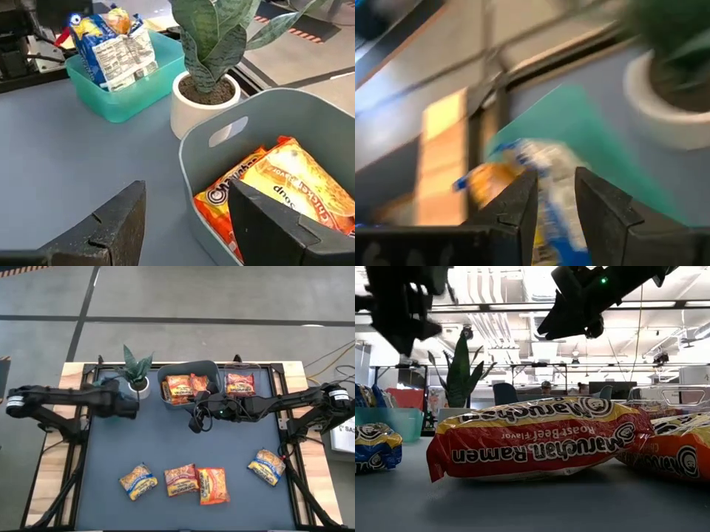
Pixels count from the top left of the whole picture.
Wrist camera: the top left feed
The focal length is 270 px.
Say whether the arm needs to shift left or right to align with the blue-yellow packet at pixel [111, 42].

left

find the forward offset of the blue-yellow packet at pixel [111, 42] from the fingertips along the gripper's pointing direction

roughly 339mm

What's the tool-frame vertical offset between the gripper's line and the blue-yellow packet at pixel [111, 42]?

64mm up

